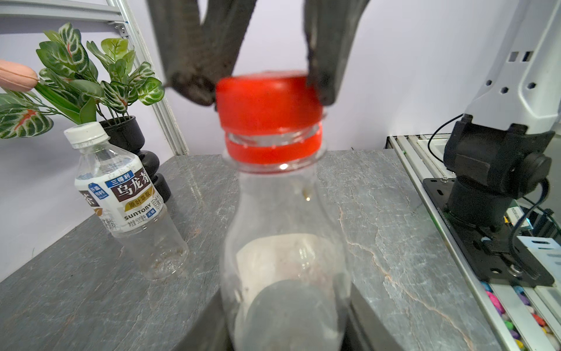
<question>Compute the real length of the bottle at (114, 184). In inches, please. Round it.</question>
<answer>8 inches</answer>
